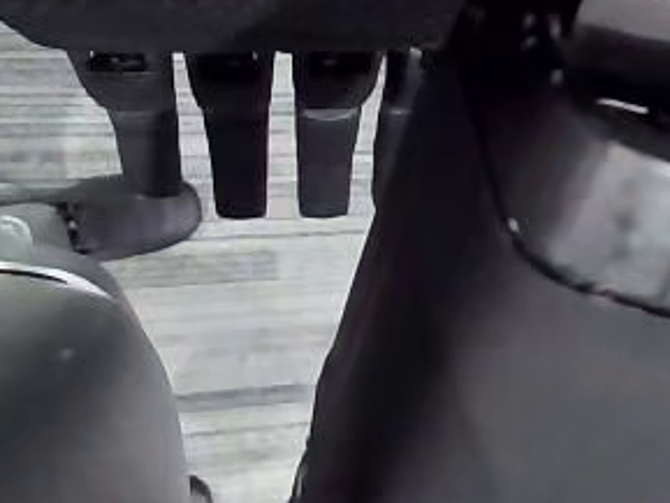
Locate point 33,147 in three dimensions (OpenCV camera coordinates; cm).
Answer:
(-24.7, -8.5, 57.9)

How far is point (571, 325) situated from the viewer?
0.063m

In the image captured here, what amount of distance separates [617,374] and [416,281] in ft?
0.068

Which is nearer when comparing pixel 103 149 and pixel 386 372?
pixel 386 372

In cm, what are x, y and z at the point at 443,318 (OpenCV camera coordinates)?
(1.1, 0.7, 6.8)

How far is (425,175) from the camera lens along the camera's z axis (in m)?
0.068

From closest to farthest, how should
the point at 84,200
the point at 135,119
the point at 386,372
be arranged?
the point at 386,372 < the point at 135,119 < the point at 84,200

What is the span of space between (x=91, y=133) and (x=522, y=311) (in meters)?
0.579

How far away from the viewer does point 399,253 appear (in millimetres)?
72

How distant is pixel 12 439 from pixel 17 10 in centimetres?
7.2

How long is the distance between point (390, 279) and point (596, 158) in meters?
0.026

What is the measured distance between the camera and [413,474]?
77 millimetres

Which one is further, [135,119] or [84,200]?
[84,200]

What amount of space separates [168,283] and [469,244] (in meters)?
0.586

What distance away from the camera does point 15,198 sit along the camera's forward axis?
581 millimetres

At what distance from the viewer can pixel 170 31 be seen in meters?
0.080

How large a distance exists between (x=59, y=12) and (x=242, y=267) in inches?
22.49

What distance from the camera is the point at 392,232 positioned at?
0.074 meters

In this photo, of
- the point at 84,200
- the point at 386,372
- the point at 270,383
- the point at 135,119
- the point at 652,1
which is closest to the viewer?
the point at 652,1

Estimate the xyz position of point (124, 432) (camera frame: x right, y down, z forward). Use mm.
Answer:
(-38, 32, 126)

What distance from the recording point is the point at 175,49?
0.088 m

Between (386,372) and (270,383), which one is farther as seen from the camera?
(270,383)

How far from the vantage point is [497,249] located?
61mm
